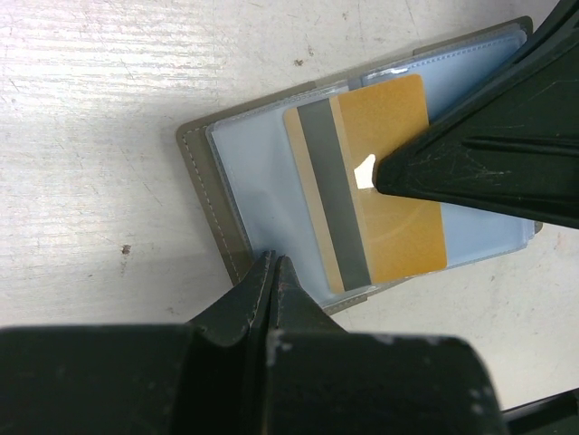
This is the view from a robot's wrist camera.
### Which is farther away in this picture, pixel x=101, y=25 or pixel x=217, y=201?
pixel x=217, y=201

### Kindly provide the distance between pixel x=276, y=37 and the gold-tan credit card at x=396, y=237. [cm] Just the number.
9.2

### Report the depth value at the gold-tan credit card at x=396, y=237. [cm] Just the number.
14.9

### Find the distance between pixel x=176, y=242 and the camera. [cm] Just the number.
14.0

### How far back from the lens is pixel x=113, y=293 in cm? Just the number.
13.8

### What depth does the camera see pixel x=412, y=288 at in cm? Just the number.
18.7

### Quick one: depth of pixel x=269, y=230 in cm? Just the number.
14.6

